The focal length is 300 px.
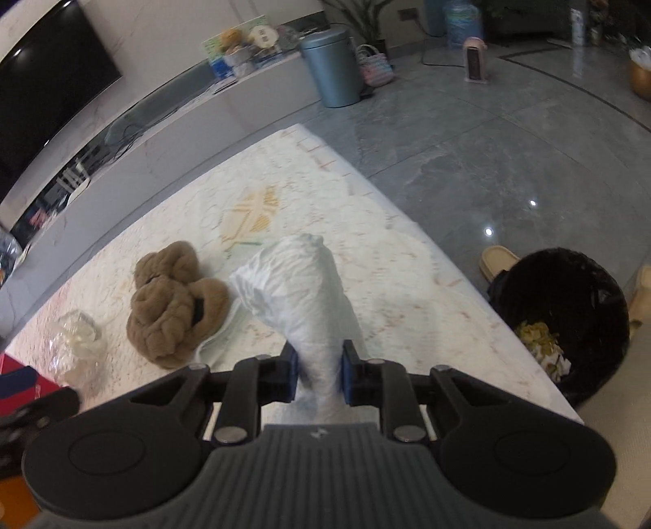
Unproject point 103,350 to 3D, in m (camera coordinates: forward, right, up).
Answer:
(0.293, -0.267, -0.095)

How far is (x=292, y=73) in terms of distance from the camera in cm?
134.4

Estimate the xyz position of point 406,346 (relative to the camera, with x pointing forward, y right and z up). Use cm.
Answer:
(19.8, 5.8, -5.0)

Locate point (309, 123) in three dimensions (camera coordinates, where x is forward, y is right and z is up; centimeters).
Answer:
(136.2, -6.1, 73.2)

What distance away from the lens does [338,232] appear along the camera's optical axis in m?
0.279

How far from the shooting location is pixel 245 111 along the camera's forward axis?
4.601ft

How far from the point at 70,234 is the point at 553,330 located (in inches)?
85.28

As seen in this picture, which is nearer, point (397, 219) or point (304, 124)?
point (397, 219)

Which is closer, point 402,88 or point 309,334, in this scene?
point 309,334

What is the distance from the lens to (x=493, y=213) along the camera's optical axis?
0.717 m

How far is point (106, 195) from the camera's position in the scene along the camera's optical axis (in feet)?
4.418

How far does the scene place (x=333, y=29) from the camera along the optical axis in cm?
115.2

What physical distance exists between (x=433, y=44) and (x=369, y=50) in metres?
0.793

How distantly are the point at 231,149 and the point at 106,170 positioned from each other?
0.724 metres

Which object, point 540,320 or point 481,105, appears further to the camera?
point 481,105

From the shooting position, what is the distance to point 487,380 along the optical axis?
165mm

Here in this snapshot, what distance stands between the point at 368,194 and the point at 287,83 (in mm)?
1439

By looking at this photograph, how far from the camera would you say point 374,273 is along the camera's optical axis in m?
0.240

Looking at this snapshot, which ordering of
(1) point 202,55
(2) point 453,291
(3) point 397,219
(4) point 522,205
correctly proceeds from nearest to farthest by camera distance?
(2) point 453,291 < (3) point 397,219 < (4) point 522,205 < (1) point 202,55

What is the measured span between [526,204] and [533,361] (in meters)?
0.734

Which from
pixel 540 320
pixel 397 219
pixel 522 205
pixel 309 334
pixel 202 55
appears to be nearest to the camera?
pixel 309 334

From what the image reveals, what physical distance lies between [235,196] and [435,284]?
0.272 m

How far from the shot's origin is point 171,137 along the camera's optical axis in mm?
1331
